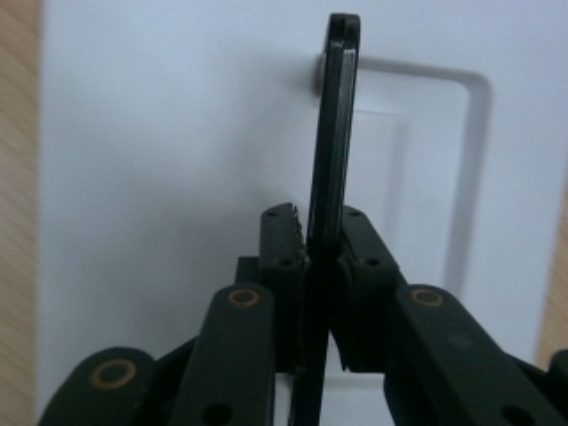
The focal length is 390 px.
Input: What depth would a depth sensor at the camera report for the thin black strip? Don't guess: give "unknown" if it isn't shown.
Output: About 0.079 meters
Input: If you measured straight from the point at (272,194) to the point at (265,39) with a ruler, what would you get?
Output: About 0.057 meters
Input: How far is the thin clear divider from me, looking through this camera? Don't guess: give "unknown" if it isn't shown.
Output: unknown
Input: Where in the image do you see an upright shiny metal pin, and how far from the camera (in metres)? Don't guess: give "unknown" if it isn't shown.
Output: unknown
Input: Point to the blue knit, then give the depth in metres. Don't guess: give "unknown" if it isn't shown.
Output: unknown
